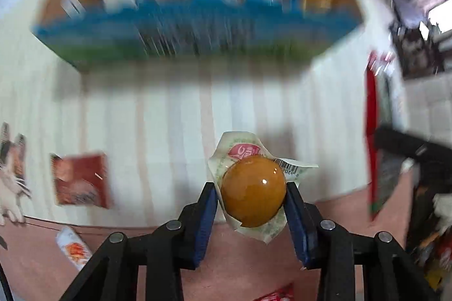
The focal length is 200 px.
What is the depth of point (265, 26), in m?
0.19
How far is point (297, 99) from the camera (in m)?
0.27
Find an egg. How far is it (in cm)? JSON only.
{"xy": [253, 183], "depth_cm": 10.4}
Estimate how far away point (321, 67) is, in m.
0.29
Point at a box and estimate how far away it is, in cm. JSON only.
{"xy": [199, 25], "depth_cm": 16.9}
